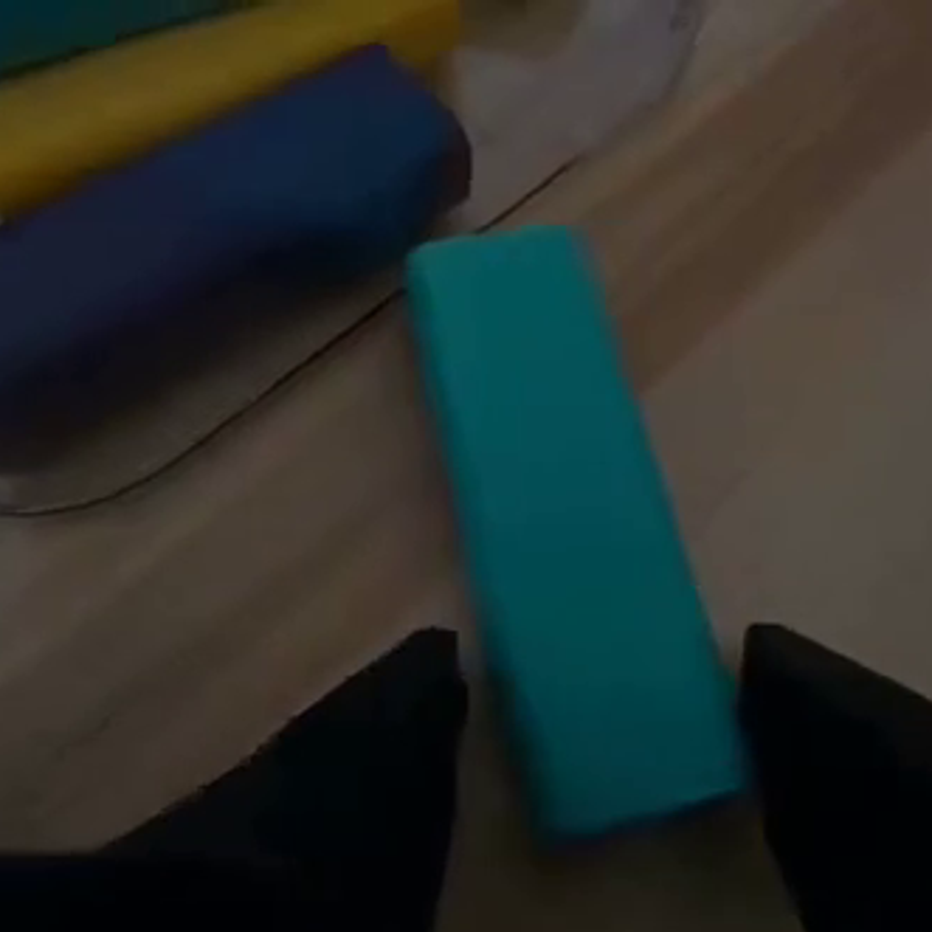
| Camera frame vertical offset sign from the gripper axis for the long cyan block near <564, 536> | up |
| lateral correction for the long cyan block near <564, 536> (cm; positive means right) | -0.6 |
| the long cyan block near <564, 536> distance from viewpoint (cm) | 9.8 |
